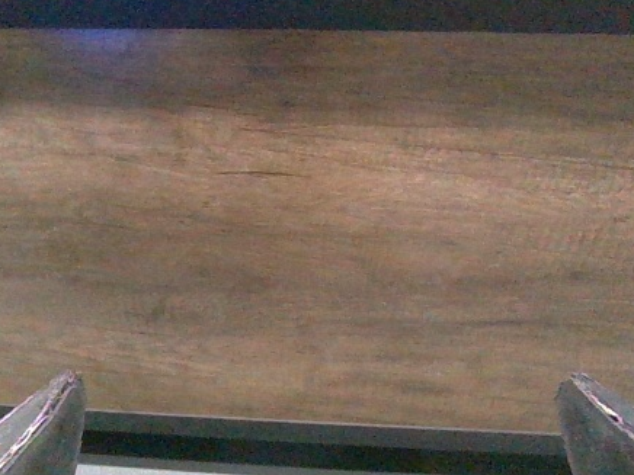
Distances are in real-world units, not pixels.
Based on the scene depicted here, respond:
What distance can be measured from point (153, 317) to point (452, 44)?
14.00 inches

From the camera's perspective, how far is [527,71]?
0.45m

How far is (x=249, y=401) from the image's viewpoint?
1.974 feet

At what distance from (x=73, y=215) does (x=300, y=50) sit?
242mm

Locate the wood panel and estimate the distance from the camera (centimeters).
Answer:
(269,214), 49.7 centimeters

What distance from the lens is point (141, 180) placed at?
48.2 cm

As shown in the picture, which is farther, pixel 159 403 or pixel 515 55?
pixel 159 403

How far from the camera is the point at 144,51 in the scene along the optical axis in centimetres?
43.4

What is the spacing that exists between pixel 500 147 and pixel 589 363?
23.8 cm

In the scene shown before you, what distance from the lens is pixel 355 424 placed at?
0.62 m

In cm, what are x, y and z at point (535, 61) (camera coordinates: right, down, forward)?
(15.9, -12.8, 44.2)

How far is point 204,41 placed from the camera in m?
0.43

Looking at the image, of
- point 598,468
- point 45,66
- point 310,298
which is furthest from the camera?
point 310,298

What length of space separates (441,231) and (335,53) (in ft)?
0.57

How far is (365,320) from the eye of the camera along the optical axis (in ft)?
1.82

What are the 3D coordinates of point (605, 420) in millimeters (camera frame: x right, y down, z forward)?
(44, 28, 90)

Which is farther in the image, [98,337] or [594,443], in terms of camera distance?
[98,337]

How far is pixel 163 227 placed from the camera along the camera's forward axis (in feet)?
1.65
